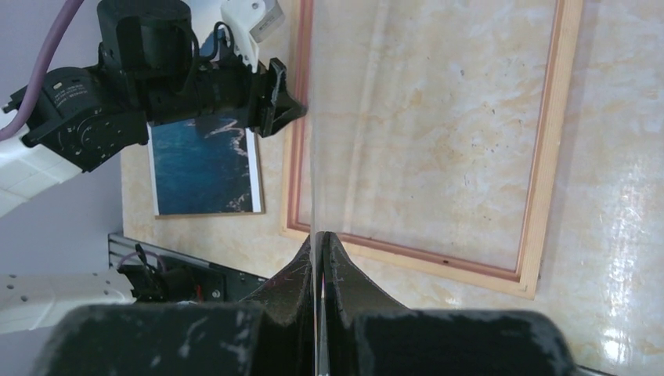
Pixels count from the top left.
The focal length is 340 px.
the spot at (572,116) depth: 0.330 m
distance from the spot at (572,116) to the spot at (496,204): 0.113 m
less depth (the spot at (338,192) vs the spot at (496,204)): the spot at (496,204)
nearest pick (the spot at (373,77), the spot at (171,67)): the spot at (171,67)
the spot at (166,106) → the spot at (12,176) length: 0.135 m
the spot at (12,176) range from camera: 0.276 m
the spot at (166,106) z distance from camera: 0.333 m
